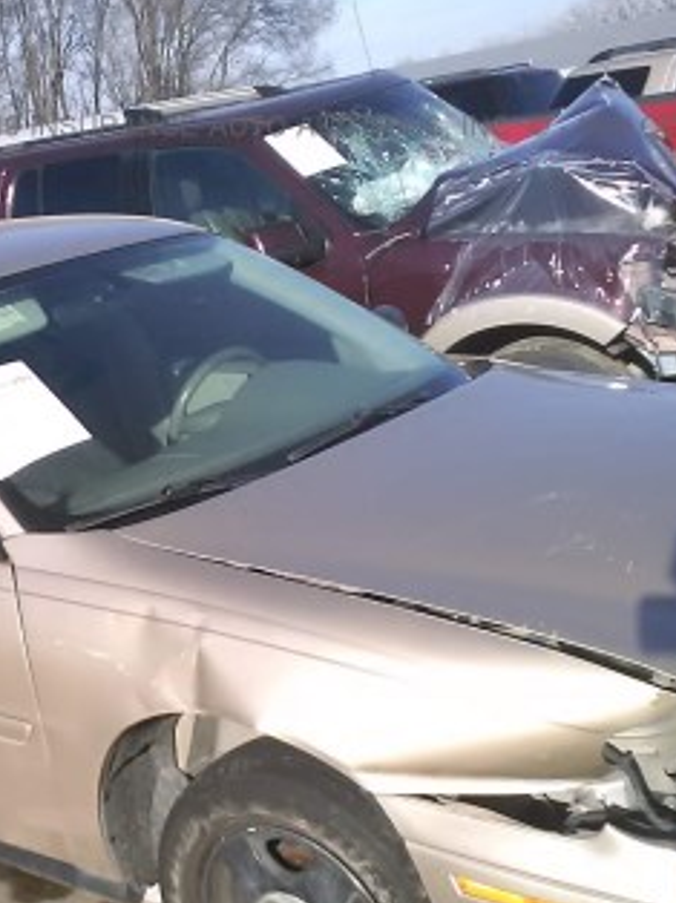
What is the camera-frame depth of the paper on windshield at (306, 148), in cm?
664.5
